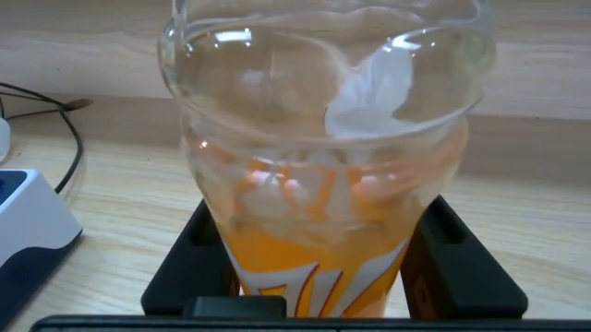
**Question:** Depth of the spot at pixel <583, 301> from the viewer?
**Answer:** 19.6 centimetres.

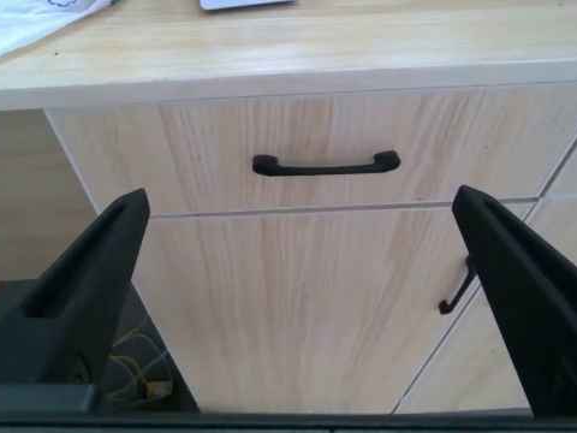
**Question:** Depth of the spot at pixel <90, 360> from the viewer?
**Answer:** 8.1 centimetres.

